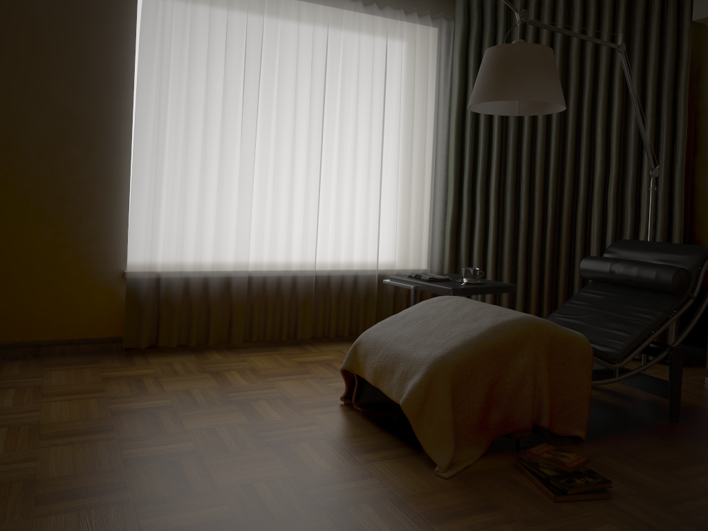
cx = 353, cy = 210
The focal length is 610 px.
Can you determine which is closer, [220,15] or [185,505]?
[185,505]

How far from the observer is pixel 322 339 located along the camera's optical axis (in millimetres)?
4133

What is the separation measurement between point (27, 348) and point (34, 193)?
2.78 ft

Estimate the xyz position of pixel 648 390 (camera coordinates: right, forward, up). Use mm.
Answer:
(1409, 2918, -859)

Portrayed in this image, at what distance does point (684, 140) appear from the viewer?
12.7 ft

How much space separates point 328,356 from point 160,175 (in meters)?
1.47

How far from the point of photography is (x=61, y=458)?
83.7 inches

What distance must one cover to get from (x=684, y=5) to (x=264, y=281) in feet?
10.5

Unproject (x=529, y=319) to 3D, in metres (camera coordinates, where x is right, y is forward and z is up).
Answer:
(0.70, 2.43, -0.43)

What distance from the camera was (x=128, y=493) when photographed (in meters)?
1.90

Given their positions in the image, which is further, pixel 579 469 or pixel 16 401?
pixel 16 401

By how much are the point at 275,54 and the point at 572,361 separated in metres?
2.50

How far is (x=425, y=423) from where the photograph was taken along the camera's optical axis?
2209mm

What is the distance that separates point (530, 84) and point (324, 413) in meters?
1.71

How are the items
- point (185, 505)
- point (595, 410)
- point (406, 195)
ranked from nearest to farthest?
point (185, 505)
point (595, 410)
point (406, 195)

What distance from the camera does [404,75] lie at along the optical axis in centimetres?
427

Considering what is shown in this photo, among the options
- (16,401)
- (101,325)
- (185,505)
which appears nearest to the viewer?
(185,505)

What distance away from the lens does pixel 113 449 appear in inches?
87.4

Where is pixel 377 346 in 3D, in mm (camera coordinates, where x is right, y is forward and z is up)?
(98, 2574, -574)

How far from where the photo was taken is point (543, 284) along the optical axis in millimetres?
4165

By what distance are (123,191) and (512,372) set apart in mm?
2401

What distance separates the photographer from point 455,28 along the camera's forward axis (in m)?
4.36
